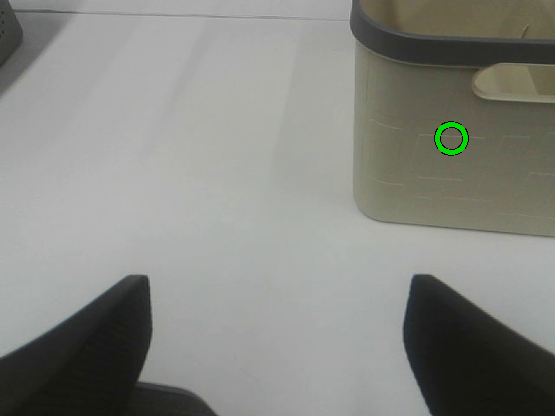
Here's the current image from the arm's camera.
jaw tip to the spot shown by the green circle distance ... 10 inches
